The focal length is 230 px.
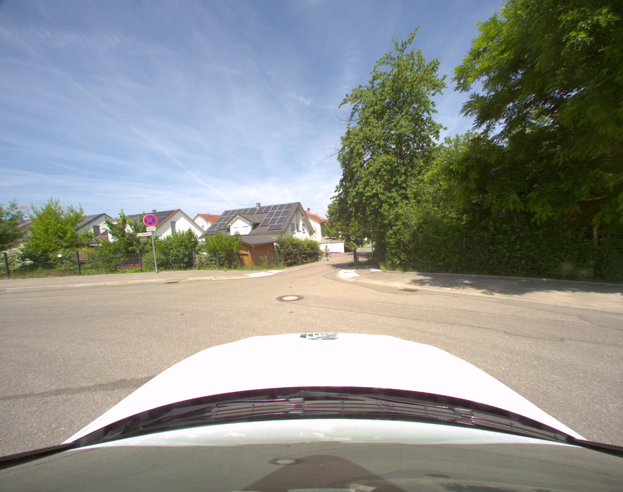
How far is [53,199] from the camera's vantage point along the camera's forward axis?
13.7 metres

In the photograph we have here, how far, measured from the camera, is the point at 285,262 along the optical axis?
18.6 m

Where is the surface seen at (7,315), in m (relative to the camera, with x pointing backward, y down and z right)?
(-5.51, 1.66, -7.30)

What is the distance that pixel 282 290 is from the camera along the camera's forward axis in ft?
25.8

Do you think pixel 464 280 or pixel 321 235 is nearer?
pixel 464 280

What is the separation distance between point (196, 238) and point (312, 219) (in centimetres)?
3717

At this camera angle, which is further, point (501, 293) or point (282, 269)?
point (282, 269)

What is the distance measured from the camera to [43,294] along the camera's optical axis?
7.94 m

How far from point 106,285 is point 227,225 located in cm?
2094

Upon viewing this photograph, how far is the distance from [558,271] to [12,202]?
28069 mm

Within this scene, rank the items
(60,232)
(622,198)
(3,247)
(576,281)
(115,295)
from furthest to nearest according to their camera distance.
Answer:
(60,232), (3,247), (115,295), (576,281), (622,198)

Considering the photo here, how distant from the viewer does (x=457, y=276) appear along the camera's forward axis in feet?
27.6

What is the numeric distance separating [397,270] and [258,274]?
7.13 meters

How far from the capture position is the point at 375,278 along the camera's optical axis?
9.41 metres

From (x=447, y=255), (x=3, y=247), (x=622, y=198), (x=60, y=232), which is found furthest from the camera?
(x=60, y=232)

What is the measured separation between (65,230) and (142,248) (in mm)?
4386

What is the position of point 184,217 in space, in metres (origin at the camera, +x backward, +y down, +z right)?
(-39.14, -4.49, -22.04)

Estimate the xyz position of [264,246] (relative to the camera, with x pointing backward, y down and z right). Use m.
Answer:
(-17.10, 0.14, -3.77)

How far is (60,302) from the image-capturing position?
22.2ft

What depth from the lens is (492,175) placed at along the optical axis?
8.18 m

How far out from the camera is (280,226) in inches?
1107

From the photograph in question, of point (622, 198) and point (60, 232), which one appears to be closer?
point (622, 198)

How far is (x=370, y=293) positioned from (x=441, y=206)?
7.16 m
